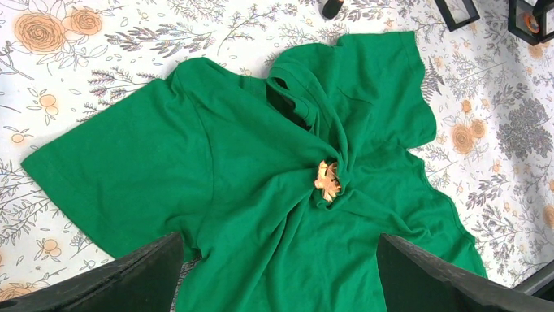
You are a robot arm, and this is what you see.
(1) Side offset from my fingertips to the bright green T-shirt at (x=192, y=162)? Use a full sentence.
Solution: The off-center distance of the bright green T-shirt at (x=192, y=162) from the gripper centerline is 9.0cm left.
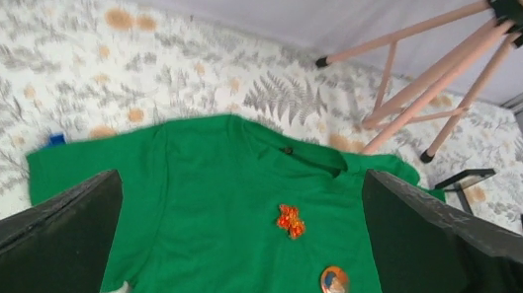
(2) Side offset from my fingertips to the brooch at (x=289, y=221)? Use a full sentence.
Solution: The off-center distance of the brooch at (x=289, y=221) from the gripper centerline is 5.5cm right.
